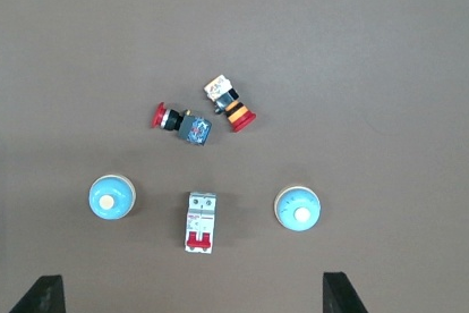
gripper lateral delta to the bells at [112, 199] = 5.2 in to the left
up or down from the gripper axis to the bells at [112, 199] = down
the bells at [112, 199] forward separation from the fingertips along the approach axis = 16.4 in
